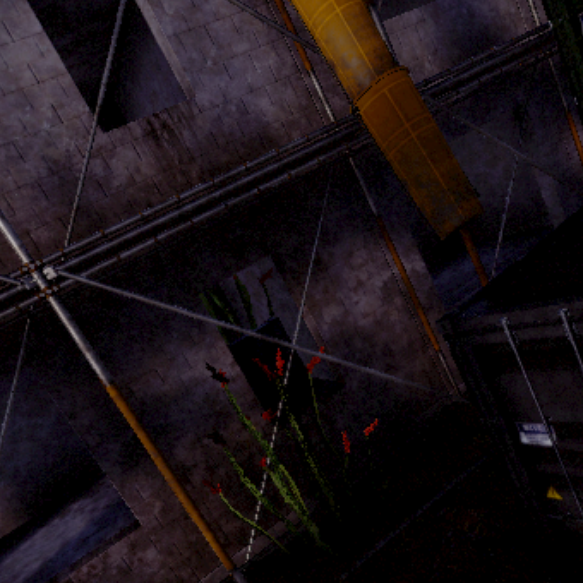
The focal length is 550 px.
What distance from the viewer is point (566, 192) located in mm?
9143

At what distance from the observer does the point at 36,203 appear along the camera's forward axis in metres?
6.25

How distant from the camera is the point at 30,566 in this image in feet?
32.5

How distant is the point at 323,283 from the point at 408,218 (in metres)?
10.8

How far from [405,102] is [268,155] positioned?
164 cm

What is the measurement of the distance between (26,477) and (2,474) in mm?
501

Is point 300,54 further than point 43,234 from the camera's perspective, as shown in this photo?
Yes

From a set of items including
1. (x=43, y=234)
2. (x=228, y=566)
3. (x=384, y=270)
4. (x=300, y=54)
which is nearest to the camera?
(x=228, y=566)

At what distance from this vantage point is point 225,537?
21.7 ft

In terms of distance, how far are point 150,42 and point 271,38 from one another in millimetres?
4350

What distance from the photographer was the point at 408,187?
4.18m

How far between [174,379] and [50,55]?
3652 millimetres

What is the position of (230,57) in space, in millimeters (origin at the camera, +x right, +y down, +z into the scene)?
(-682, -2718, 7181)

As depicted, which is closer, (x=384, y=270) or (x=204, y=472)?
(x=204, y=472)

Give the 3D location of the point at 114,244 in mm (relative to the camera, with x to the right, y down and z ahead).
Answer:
(-1441, -342, 4787)

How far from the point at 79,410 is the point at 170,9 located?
466cm

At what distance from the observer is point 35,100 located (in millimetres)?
6347

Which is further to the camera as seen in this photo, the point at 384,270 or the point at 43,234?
the point at 384,270

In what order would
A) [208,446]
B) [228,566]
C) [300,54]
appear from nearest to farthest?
[228,566] < [208,446] < [300,54]

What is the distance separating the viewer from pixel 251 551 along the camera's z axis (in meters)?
6.52

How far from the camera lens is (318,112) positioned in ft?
24.8

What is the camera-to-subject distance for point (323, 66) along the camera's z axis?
7634mm

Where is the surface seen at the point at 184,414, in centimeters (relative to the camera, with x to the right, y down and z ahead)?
(-127, 151, 658)
